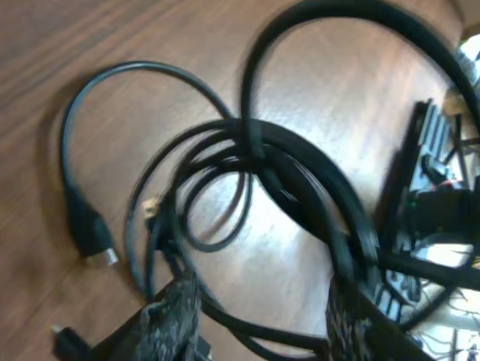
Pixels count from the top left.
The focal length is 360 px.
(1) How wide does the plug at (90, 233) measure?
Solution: 19 millimetres
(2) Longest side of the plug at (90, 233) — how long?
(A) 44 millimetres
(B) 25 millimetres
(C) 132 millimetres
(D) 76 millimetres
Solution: (A) 44 millimetres
